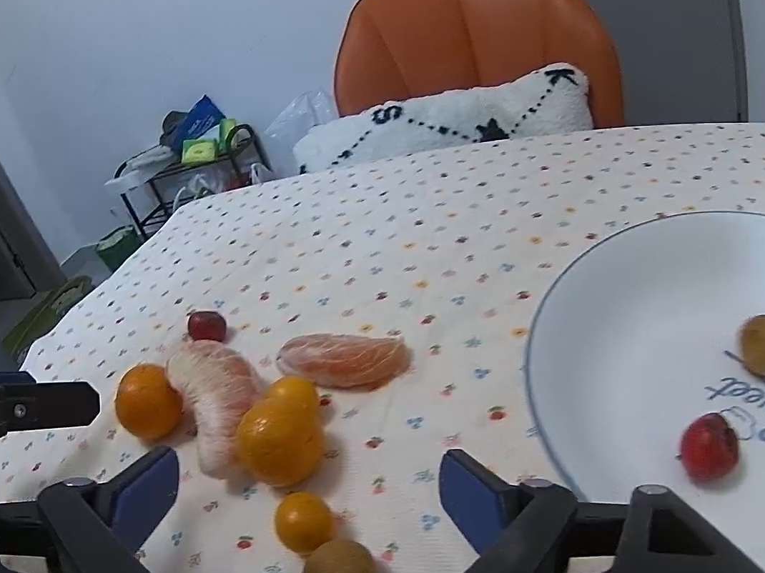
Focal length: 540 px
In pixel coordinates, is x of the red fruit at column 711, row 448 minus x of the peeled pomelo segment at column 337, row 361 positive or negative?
positive

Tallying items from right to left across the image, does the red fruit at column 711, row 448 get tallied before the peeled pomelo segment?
yes

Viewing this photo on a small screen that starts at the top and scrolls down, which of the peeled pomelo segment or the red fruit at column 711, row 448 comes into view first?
the peeled pomelo segment

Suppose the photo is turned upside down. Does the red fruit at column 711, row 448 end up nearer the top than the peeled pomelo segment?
yes

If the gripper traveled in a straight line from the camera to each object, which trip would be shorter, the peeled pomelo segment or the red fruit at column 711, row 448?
the red fruit

